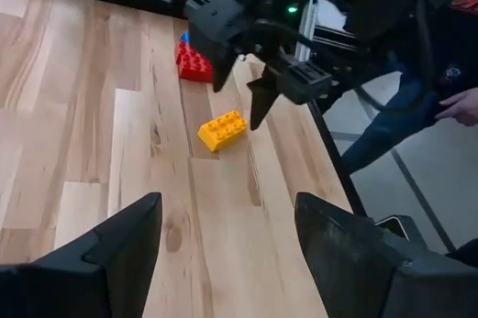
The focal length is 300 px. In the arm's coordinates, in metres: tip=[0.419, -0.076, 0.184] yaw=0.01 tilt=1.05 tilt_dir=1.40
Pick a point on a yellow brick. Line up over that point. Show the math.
Yellow brick: at (222, 130)
Spot straight below the gripper: (151, 312)
Gap right in the picture ~ 0.065 m
Gap up in the picture ~ 0.210 m
Picture right, in the arm's axes = (cos(yaw), sin(yaw)) = (cos(0.01), sin(0.01)) = (1.000, 0.010)
Picture up, in the arm's axes = (-sin(yaw), cos(yaw)) = (-0.010, 1.000)
Move = gap right * picture right + gap up * picture up = 0.065 * (1.000, 0.010) + 0.210 * (-0.010, 1.000) = (0.063, 0.211) m
New position = tip + move = (0.419, -0.076) + (0.063, 0.211) = (0.482, 0.135) m
Length of the move = sqrt(0.063**2 + 0.211**2) = 0.220 m
Lined up before the move (within 0.02 m)? 0.220 >= 0.02, so no
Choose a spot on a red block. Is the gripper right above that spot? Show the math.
Red block: at (194, 64)
Spot straight below the gripper: (151, 312)
Gap right in the picture ~ 0.023 m
Gap up in the picture ~ 0.329 m
Picture right, in the arm's axes = (cos(yaw), sin(yaw)) = (cos(0.01), sin(0.01)) = (1.000, 0.010)
Picture up, in the arm's axes = (-sin(yaw), cos(yaw)) = (-0.010, 1.000)
Move = gap right * picture right + gap up * picture up = 0.023 * (1.000, 0.010) + 0.329 * (-0.010, 1.000) = (0.020, 0.329) m
New position = tip + move = (0.419, -0.076) + (0.020, 0.329) = (0.439, 0.253) m
Length of the move = sqrt(0.020**2 + 0.329**2) = 0.330 m
Lined up (within 0.02 m)? 0.330 >= 0.02, so no
